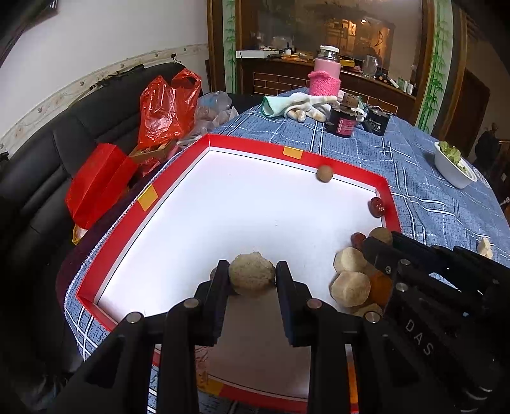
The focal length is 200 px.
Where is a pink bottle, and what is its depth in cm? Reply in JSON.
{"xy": [325, 75], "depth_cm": 35.4}
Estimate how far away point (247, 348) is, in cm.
11.8
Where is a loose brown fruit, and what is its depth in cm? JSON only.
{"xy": [324, 174], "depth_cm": 23.0}
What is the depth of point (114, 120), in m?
0.732
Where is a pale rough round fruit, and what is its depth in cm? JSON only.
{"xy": [252, 277], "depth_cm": 10.3}
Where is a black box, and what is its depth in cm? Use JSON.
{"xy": [378, 123], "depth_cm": 35.9}
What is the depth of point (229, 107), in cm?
96.2
